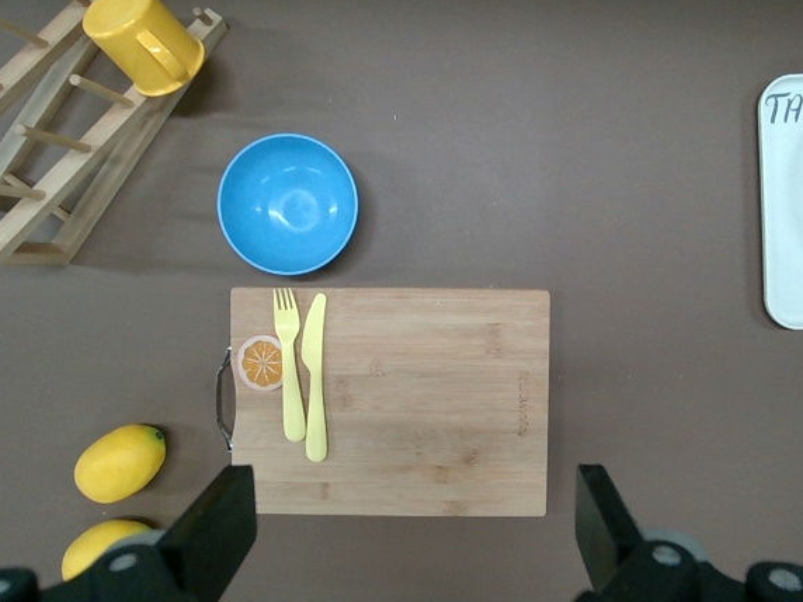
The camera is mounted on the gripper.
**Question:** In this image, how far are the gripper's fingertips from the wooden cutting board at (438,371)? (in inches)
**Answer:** 15.7 inches

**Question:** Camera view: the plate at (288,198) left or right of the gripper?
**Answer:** left

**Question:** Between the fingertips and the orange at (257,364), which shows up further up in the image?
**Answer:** the orange at (257,364)

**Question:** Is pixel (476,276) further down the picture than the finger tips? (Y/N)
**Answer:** N

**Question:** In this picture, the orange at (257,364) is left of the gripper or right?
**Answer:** left

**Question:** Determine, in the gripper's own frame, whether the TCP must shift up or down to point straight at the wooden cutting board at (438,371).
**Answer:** down

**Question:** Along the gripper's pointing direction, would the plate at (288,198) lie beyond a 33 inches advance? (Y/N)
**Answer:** N

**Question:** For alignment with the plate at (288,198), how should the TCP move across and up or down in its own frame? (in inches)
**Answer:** 6.2 inches to the left, 4.0 inches up

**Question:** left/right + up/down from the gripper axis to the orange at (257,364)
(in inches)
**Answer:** 7.4 inches to the left, 2.7 inches down

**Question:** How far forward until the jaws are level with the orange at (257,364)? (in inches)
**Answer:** 15.3 inches

